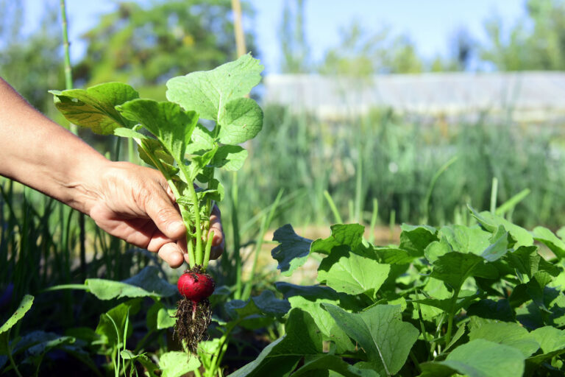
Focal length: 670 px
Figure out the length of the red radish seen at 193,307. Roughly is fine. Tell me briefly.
Maybe 35 mm.

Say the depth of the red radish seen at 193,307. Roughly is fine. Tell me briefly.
279 mm from the camera.

